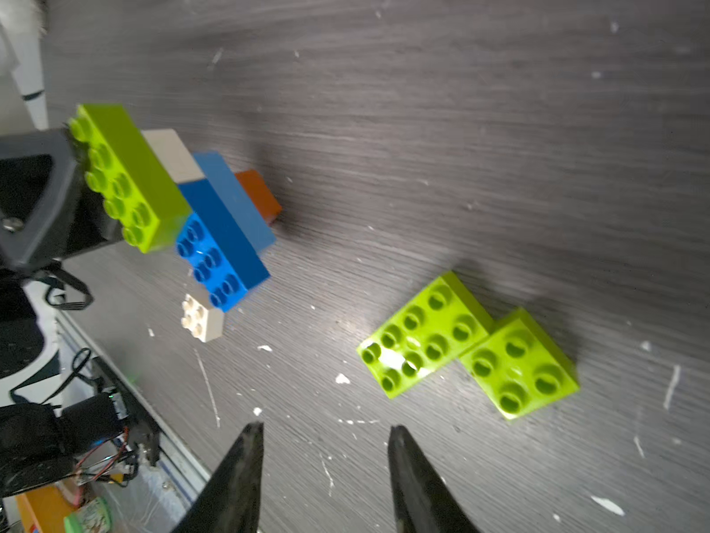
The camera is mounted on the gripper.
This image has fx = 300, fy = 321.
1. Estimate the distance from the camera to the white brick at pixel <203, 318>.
~25.4 cm
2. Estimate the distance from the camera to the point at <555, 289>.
~13.5 cm
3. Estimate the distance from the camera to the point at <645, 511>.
~12.9 cm
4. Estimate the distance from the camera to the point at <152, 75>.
~27.8 cm
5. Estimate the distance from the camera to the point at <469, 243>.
~15.1 cm
